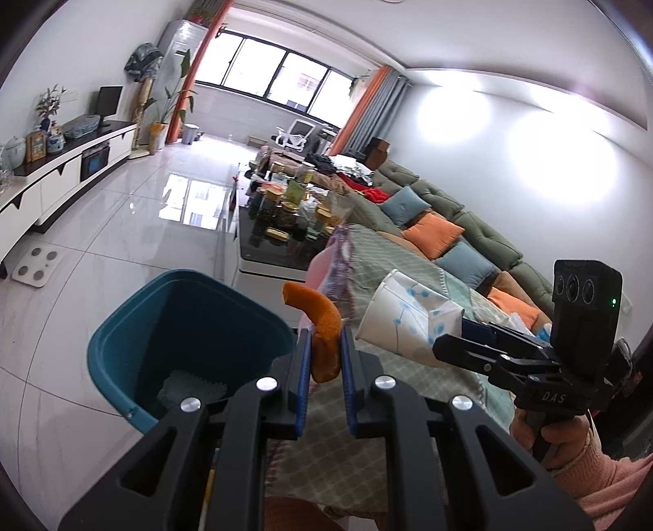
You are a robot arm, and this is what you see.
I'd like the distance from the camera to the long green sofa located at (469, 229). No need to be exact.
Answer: That's 177 cm.
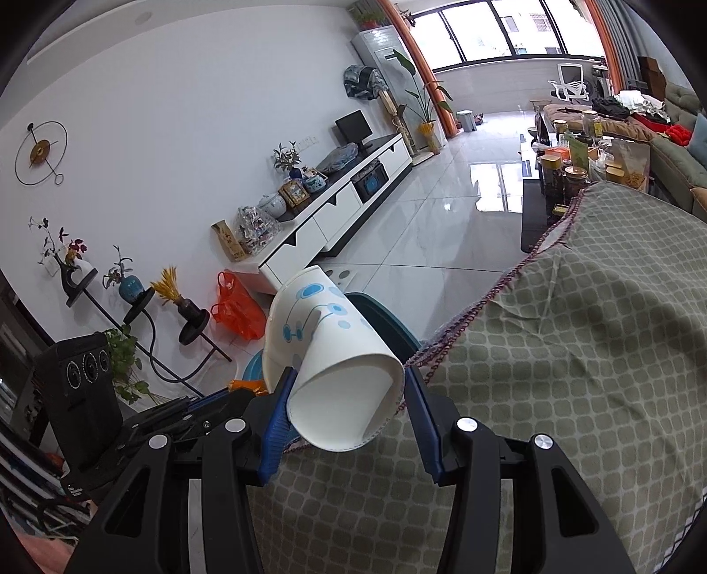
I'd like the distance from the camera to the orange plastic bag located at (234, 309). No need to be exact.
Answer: That's 134 cm.
